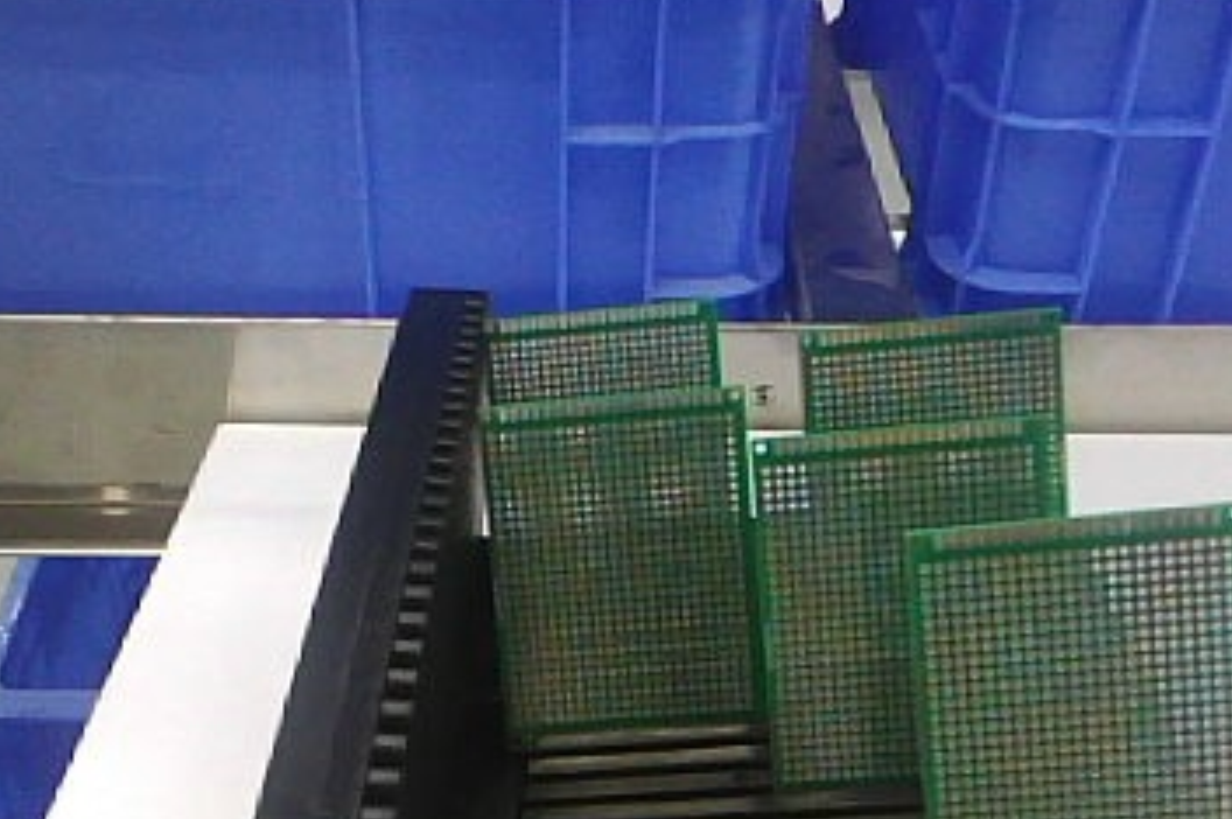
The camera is 0.250 metres above the table.
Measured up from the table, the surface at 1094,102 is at 0.109 metres.
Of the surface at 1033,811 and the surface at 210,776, the surface at 210,776 is lower.
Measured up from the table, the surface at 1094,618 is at 0.086 metres.
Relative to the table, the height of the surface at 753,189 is 0.080 metres.
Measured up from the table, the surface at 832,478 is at 0.090 metres.
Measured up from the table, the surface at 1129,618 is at 0.086 metres.
